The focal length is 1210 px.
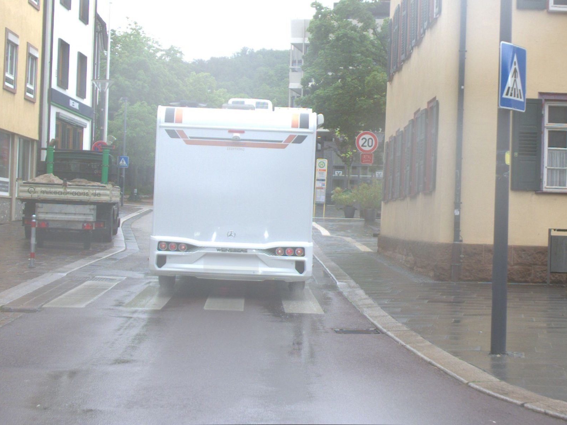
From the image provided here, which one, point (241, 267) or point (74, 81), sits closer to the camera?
point (241, 267)

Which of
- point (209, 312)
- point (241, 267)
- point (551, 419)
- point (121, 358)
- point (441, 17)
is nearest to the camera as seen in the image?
point (551, 419)

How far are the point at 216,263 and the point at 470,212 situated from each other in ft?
18.4

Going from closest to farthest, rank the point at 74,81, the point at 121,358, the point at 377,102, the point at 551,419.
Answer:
the point at 551,419, the point at 121,358, the point at 377,102, the point at 74,81

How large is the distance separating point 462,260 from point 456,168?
5.04ft

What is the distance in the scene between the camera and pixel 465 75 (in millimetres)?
20306

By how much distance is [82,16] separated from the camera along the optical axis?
48.2 metres

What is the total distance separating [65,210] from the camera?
86.3ft

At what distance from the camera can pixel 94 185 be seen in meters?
31.4

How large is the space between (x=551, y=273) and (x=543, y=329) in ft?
3.08

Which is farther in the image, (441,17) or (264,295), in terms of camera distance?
(441,17)

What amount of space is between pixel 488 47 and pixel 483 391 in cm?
1190

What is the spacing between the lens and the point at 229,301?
53.4ft

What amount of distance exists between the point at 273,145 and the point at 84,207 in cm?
1088

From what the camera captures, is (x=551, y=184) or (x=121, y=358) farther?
(x=551, y=184)

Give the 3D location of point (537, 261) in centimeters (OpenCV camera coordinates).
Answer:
(423, 81, 2023)

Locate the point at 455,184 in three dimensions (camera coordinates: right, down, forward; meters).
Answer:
(2.89, -0.47, 20.30)

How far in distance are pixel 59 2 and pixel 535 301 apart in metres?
28.7

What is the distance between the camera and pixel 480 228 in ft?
66.6

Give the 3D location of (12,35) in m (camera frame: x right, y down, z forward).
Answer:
(-8.55, -5.55, 38.33)

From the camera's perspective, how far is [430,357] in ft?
36.8

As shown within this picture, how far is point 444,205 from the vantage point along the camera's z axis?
70.0ft

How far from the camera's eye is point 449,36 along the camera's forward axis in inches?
842
